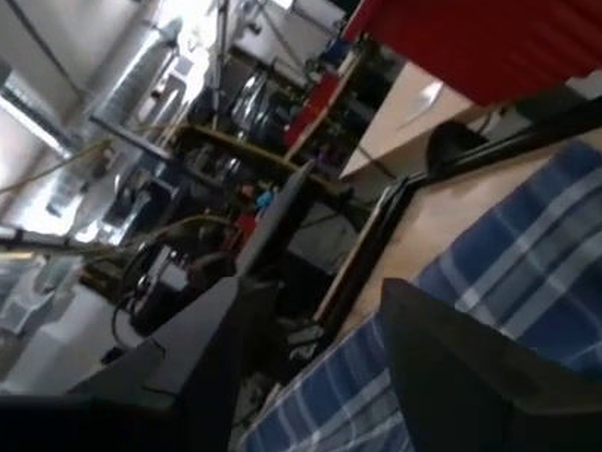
the spot at <423, 342> camera distance: 3.4 in
the spot at <549, 262> camera distance: 6.0 in
the spot at <381, 152> camera distance: 40.2 in
